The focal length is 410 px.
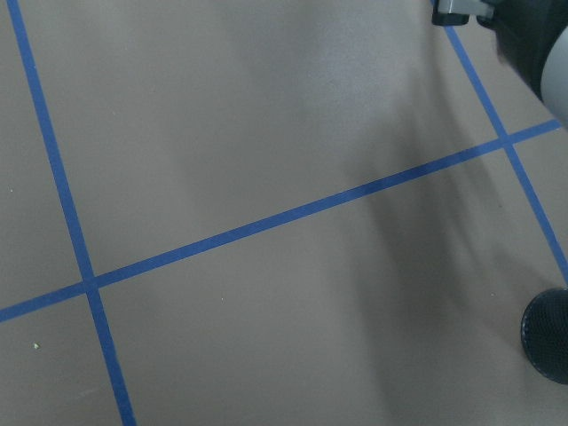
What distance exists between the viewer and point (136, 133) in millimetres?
375

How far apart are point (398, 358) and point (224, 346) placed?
0.489 ft

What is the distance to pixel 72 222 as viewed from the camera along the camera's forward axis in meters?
0.356

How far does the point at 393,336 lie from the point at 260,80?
0.265 metres

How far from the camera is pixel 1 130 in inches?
14.42

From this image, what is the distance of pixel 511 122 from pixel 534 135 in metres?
0.026

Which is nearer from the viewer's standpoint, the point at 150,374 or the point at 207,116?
the point at 150,374

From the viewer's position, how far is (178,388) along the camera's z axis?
337 mm

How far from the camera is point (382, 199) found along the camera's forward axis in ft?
1.248

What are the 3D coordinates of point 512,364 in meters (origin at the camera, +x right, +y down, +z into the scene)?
(0.200, 0.131, 0.360)

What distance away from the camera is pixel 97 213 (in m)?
0.359

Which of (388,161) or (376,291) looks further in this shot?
(388,161)

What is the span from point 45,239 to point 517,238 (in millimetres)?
422

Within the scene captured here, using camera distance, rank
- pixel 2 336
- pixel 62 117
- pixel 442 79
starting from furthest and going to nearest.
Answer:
pixel 442 79
pixel 62 117
pixel 2 336

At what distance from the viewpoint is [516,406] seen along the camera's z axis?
0.353 meters

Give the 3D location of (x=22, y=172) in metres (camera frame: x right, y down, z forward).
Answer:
(-0.230, -0.037, 0.361)

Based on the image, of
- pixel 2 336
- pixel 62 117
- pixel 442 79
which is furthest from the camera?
pixel 442 79

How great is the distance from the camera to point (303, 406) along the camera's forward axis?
34.1 cm

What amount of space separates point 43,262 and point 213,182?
0.519 ft

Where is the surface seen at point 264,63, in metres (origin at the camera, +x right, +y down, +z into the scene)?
(-0.018, -0.146, 0.397)

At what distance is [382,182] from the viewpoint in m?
0.383

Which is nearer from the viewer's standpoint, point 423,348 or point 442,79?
point 423,348

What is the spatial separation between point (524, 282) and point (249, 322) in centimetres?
25.1
